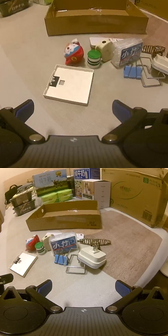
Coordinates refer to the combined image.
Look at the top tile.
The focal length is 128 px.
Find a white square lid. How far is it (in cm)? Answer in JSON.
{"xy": [69, 85], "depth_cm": 26.3}
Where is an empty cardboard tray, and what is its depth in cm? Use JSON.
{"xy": [96, 25], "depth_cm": 36.4}
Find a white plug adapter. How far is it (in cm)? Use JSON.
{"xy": [163, 64], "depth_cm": 23.3}
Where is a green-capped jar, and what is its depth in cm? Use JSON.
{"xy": [94, 59], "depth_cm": 27.4}
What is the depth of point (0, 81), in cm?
28.3
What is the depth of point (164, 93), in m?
0.229
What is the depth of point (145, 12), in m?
0.519
